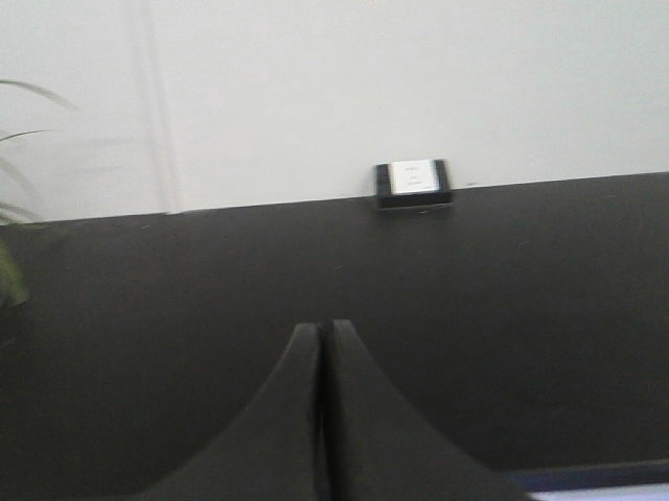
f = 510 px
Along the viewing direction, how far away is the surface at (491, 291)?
~26.3 inches
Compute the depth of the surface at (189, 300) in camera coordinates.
~28.2 inches
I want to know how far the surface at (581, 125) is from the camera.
~41.4 inches
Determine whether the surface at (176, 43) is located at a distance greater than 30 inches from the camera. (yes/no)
yes
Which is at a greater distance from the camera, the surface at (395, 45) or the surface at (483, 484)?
the surface at (395, 45)
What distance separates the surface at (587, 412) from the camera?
~17.8 inches
